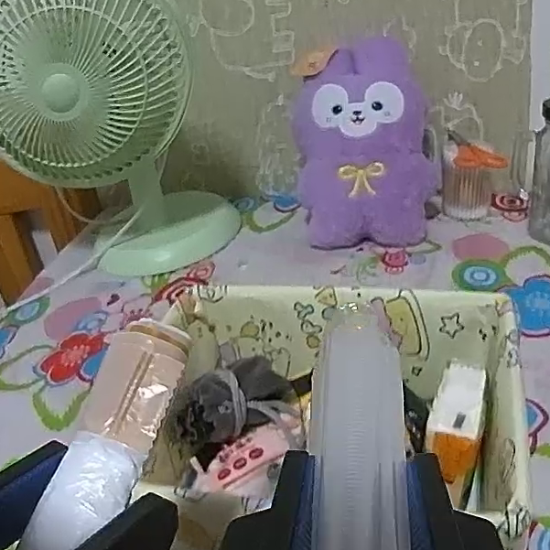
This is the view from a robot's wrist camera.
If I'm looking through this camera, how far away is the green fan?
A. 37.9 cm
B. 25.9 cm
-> A
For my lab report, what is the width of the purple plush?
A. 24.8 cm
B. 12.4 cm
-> B
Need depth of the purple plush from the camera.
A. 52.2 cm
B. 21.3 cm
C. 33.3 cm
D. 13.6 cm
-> A
